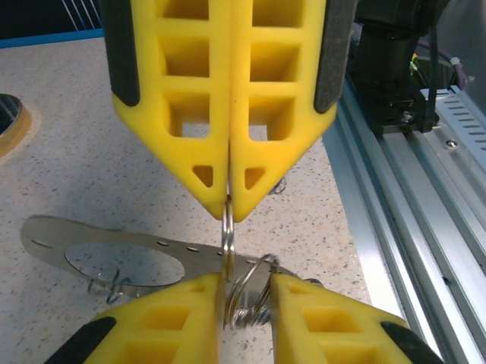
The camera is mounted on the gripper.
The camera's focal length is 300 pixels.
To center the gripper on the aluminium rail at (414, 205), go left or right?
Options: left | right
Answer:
right
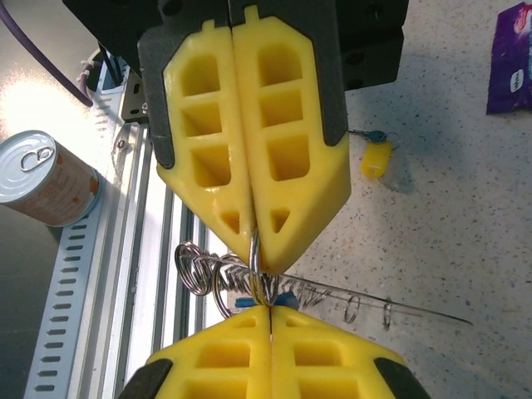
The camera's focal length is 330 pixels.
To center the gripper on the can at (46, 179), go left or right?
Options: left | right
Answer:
left
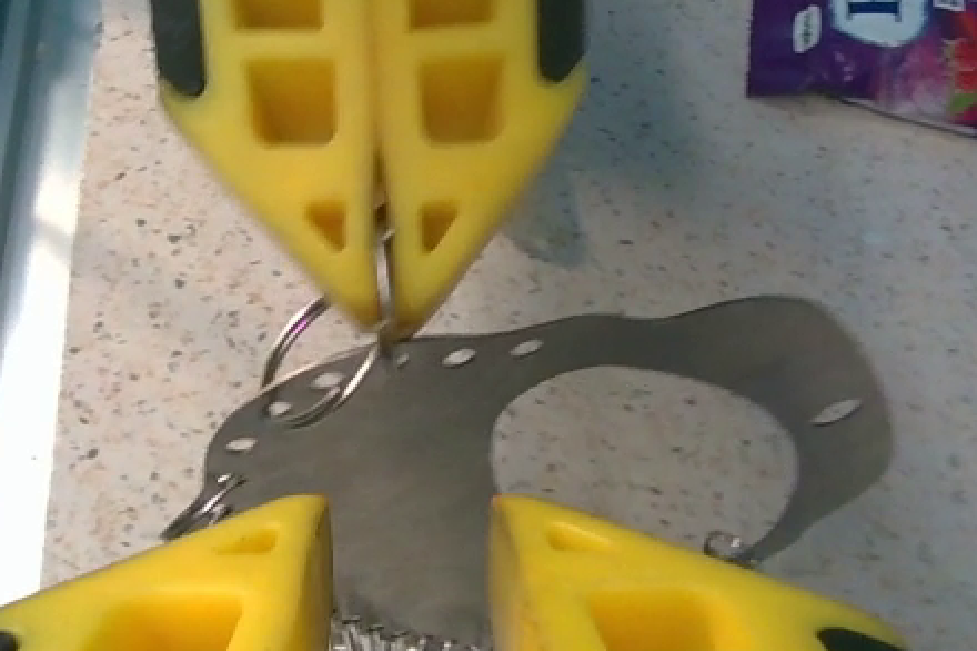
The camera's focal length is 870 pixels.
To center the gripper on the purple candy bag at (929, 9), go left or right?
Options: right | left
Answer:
right
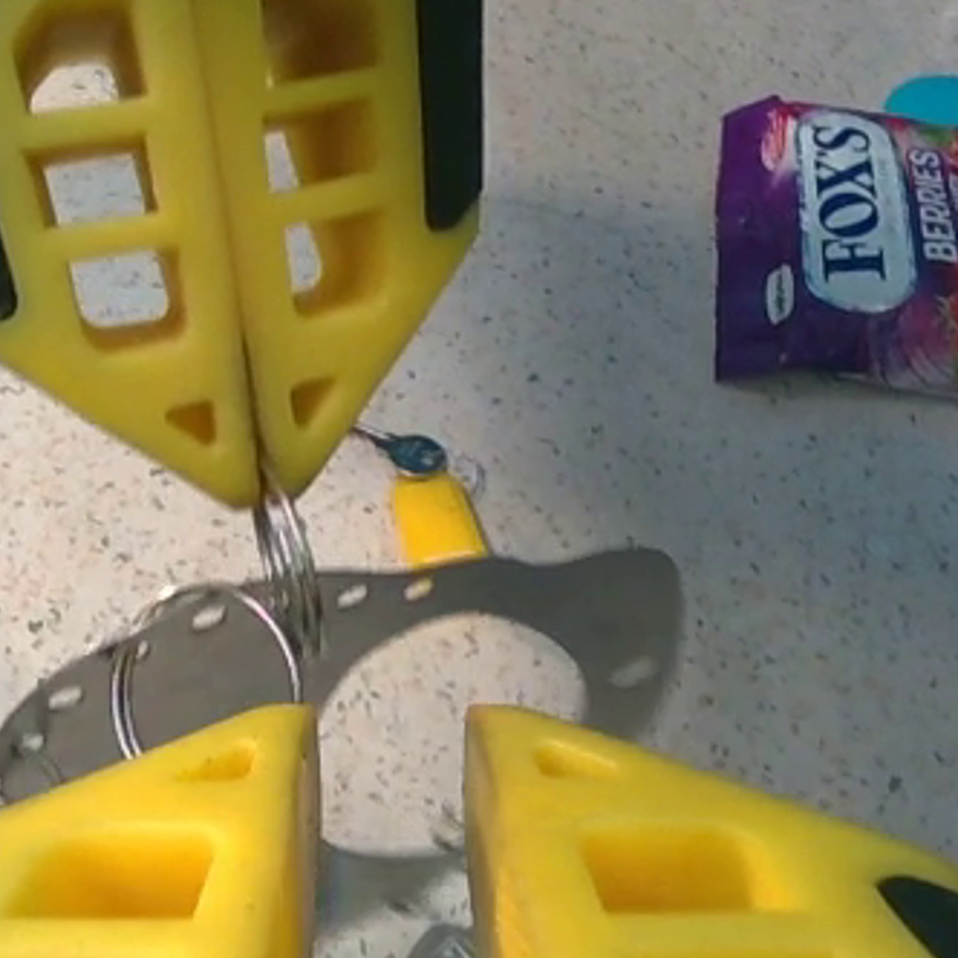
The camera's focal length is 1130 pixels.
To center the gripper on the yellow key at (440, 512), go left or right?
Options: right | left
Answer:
right
